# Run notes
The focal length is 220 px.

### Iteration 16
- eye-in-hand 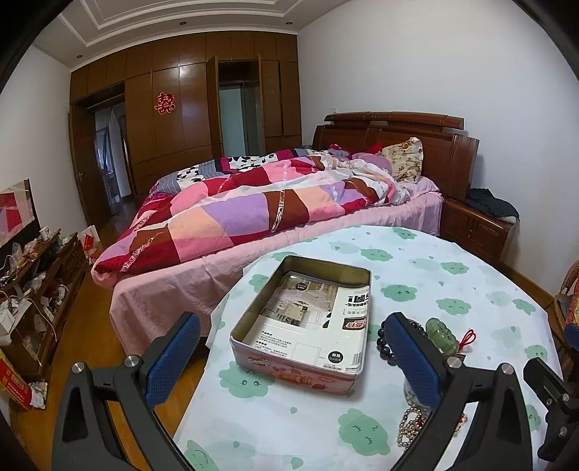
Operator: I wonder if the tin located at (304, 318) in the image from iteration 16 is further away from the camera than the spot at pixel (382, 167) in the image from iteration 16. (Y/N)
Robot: N
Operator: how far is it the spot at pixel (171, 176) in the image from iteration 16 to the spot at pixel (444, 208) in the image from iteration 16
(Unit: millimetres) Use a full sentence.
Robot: The spot at pixel (171, 176) in the image from iteration 16 and the spot at pixel (444, 208) in the image from iteration 16 are 2172 millimetres apart.

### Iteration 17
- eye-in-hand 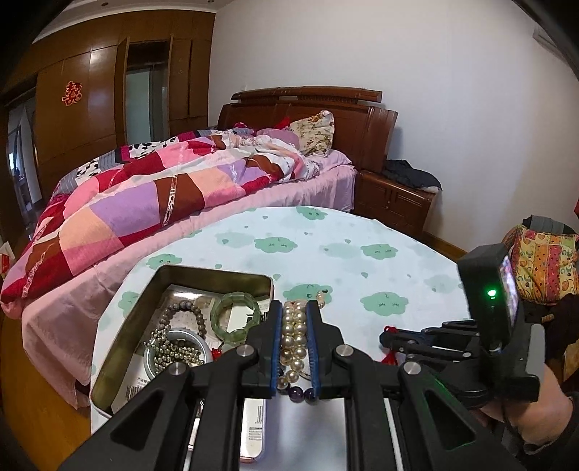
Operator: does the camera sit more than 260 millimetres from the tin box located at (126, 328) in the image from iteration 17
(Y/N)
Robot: N

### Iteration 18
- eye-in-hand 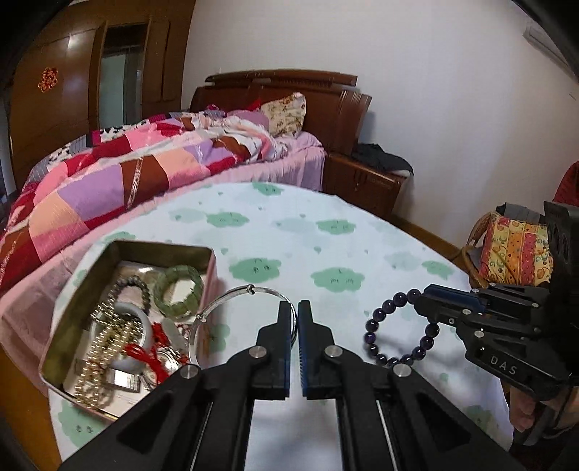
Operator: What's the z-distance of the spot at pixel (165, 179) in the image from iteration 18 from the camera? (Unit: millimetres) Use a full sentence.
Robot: The depth at the spot at pixel (165, 179) in the image from iteration 18 is 695 millimetres.
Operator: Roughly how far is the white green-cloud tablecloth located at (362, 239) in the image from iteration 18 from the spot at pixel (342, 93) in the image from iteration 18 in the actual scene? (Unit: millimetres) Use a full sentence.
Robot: distance from the white green-cloud tablecloth located at (362, 239) in the image from iteration 18 to the spot at pixel (342, 93) in the image from iteration 18 is roughly 1415 millimetres
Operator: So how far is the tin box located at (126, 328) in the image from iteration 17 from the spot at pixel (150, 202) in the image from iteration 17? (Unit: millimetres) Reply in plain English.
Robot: Straight-line distance, the tin box located at (126, 328) in the image from iteration 17 to the spot at pixel (150, 202) in the image from iteration 17: 611 millimetres.
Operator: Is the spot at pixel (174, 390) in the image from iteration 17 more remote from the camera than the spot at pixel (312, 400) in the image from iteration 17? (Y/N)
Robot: N
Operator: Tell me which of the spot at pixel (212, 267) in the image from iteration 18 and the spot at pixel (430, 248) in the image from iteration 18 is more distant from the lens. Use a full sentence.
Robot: Between the spot at pixel (212, 267) in the image from iteration 18 and the spot at pixel (430, 248) in the image from iteration 18, the more distant from the lens is the spot at pixel (430, 248) in the image from iteration 18.
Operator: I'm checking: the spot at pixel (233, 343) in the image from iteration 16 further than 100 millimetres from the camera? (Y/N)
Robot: Y
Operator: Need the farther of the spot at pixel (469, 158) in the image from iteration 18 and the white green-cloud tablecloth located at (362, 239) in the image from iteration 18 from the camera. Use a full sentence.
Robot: Checking the spot at pixel (469, 158) in the image from iteration 18 against the white green-cloud tablecloth located at (362, 239) in the image from iteration 18, the farther from the camera turns out to be the spot at pixel (469, 158) in the image from iteration 18.
